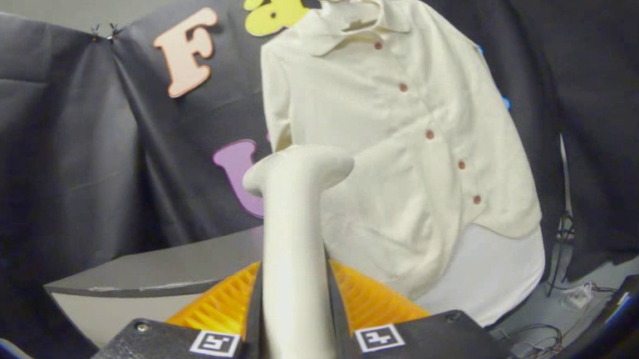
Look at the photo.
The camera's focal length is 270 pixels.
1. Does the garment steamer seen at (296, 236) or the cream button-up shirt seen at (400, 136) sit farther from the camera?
the cream button-up shirt
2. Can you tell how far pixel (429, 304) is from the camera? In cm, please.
40.3 centimetres
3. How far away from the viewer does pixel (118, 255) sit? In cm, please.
56.5 centimetres
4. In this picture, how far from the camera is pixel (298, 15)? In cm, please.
76.7 centimetres
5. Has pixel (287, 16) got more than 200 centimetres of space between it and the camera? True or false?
false
